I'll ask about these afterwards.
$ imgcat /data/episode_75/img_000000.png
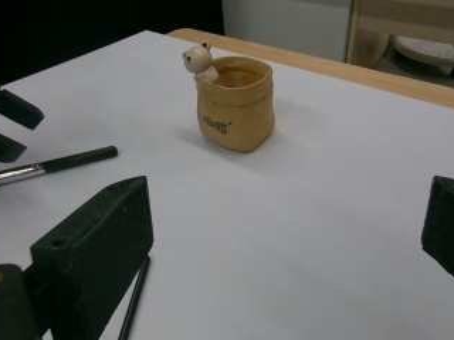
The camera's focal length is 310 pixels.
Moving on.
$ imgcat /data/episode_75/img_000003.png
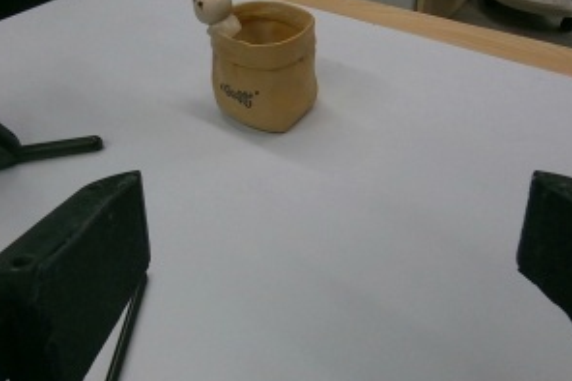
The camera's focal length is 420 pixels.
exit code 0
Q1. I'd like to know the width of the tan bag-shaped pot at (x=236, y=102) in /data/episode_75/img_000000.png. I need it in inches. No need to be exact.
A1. Approximately 3 in.

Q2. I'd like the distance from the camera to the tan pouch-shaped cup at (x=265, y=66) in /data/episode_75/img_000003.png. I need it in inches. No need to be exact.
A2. Approximately 11 in.

